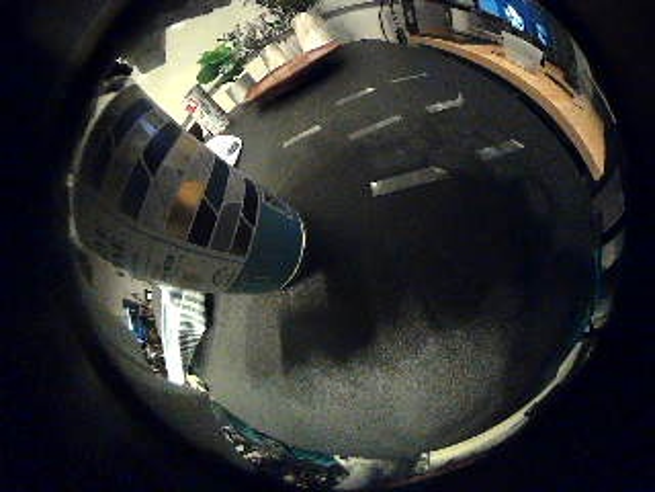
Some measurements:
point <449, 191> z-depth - 80 mm
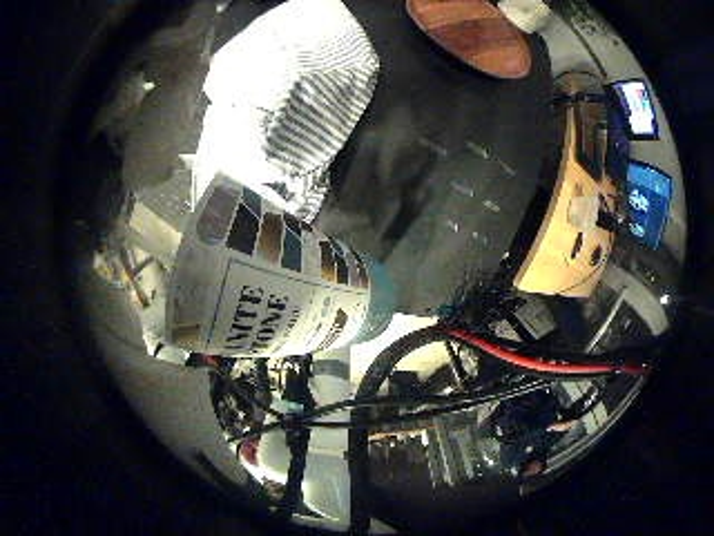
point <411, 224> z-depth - 271 mm
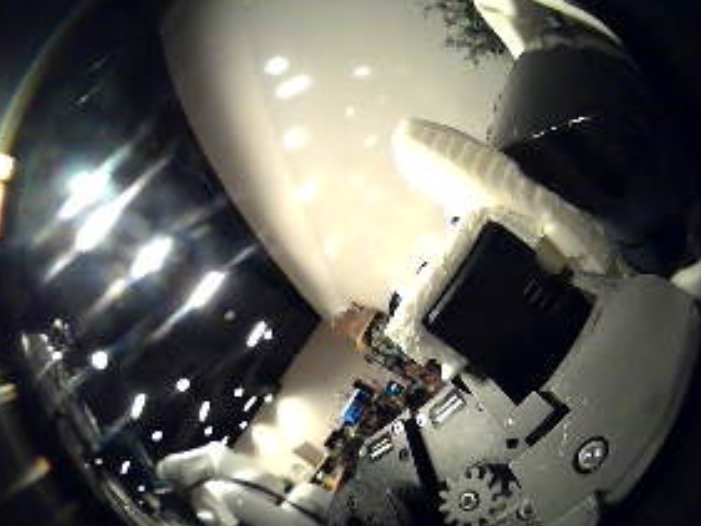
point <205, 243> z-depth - 2818 mm
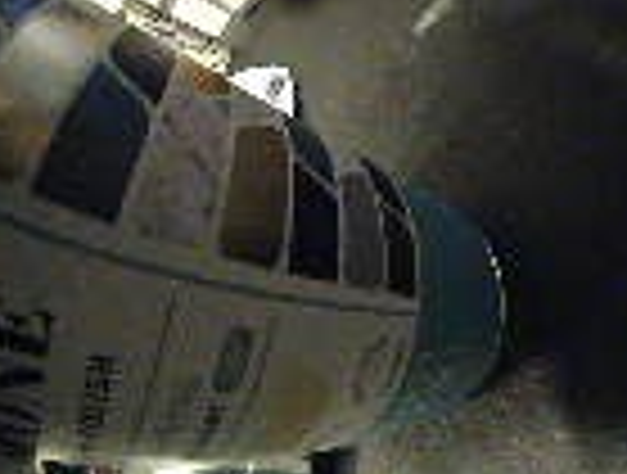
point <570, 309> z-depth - 66 mm
